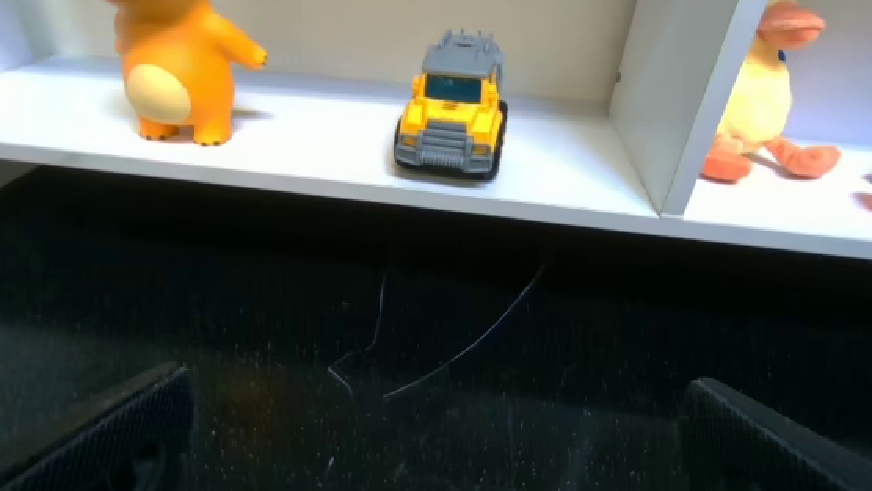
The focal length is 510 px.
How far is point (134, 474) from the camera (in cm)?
8.3
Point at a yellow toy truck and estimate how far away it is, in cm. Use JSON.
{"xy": [454, 121], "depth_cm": 27.9}
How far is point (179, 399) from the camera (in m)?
0.093
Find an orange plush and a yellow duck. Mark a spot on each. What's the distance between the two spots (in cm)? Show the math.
Orange plush: at (181, 43), depth: about 29.9 cm
Yellow duck: at (753, 123), depth: about 32.6 cm
Offset across the image: about 36.0 cm
Depth offset = 32.6 - 29.9 = 2.7 cm
Total distance = sqrt(offset across the image^2 + depth offset^2) = sqrt(36.0^2 + 2.7^2) = 36.1 cm
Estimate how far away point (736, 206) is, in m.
0.298
